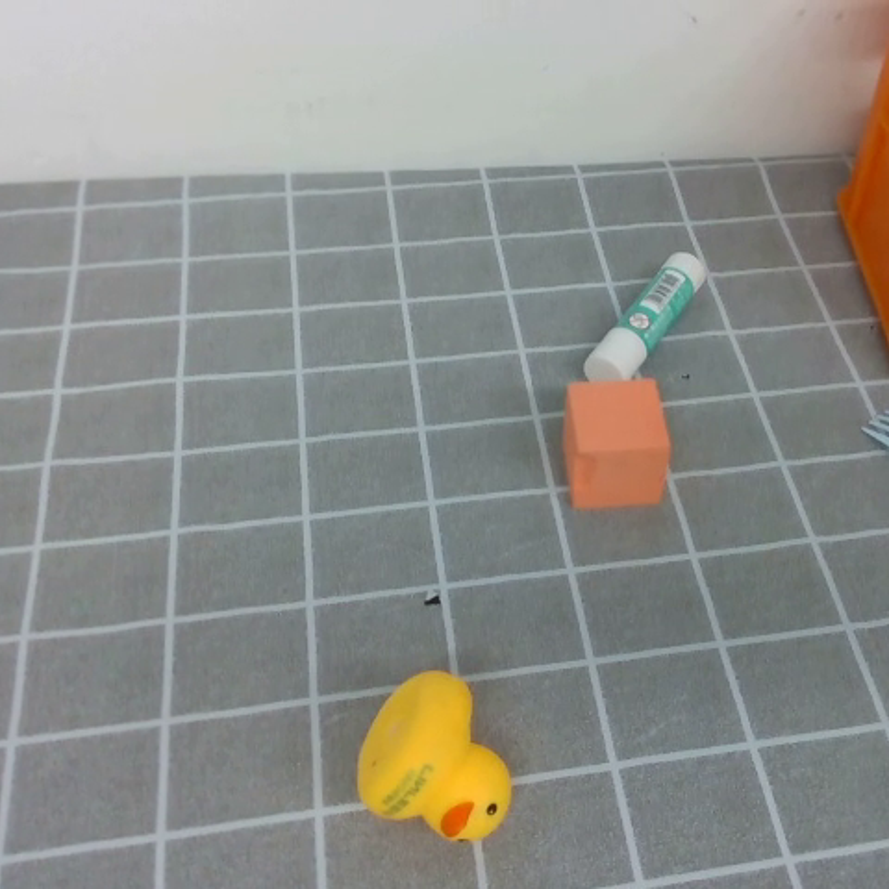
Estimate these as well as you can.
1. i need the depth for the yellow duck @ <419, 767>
Looks like 33.9 cm.
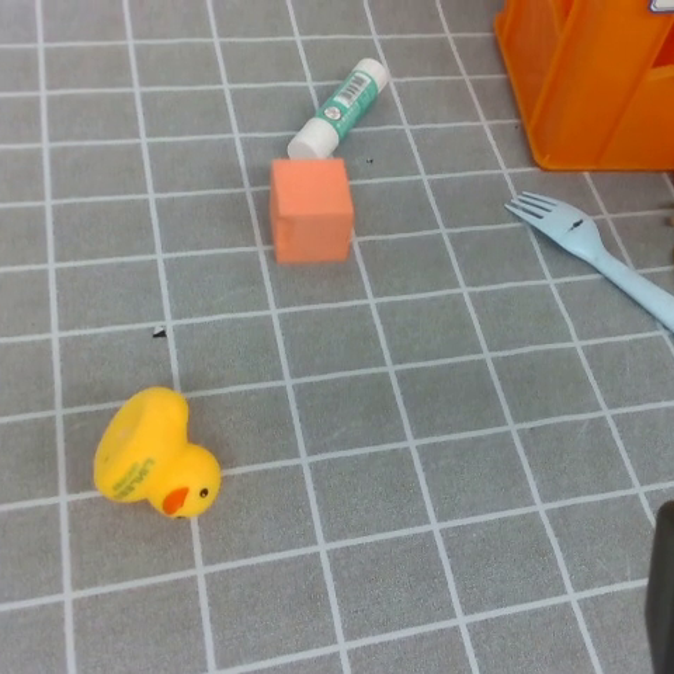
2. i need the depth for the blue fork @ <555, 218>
Looks like 46.4 cm.
